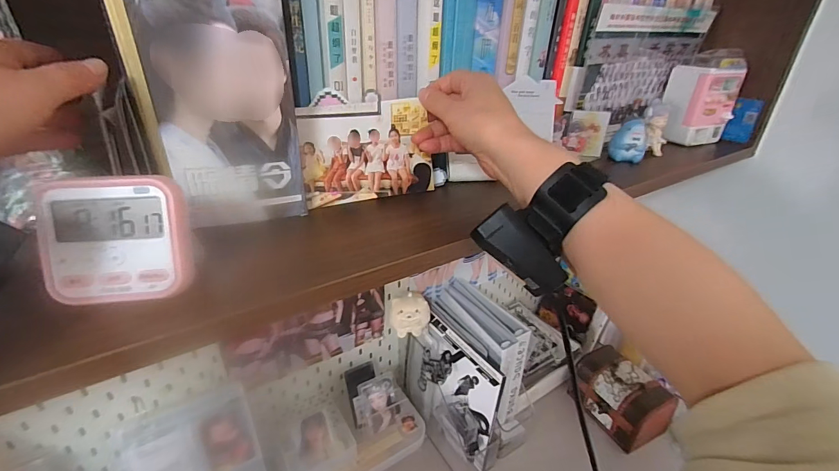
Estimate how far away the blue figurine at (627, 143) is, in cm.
49.2
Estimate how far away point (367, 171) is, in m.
0.353
